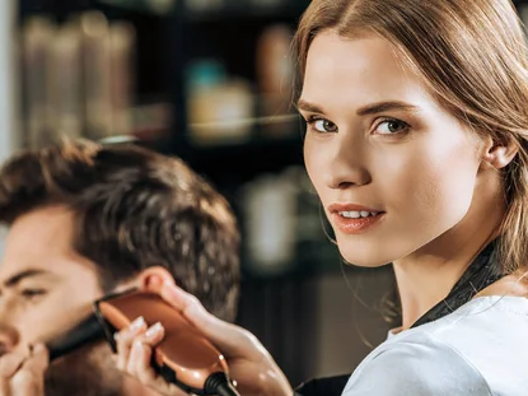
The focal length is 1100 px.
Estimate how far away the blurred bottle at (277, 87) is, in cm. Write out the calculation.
Edge pixels: (274, 24), (276, 136)
Real size ≈ 34.4 cm
Apparent size = sqrt((276 - 274)^2 + (136 - 24)^2) = 112 px
Distance from the camera = focal length * real size / apparent size = 1100 * 34.4 / 112 = 337.9 cm
